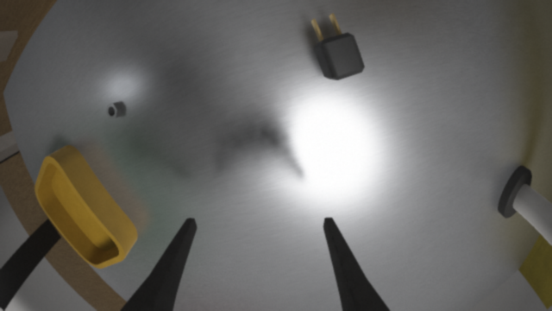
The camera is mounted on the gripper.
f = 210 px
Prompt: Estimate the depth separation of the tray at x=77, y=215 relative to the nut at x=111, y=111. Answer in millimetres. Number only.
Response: 47

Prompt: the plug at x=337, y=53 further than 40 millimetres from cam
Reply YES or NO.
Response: YES

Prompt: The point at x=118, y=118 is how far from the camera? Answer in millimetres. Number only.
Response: 146

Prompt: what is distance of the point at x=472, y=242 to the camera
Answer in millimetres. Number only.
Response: 221

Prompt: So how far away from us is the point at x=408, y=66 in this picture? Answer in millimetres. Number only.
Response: 132

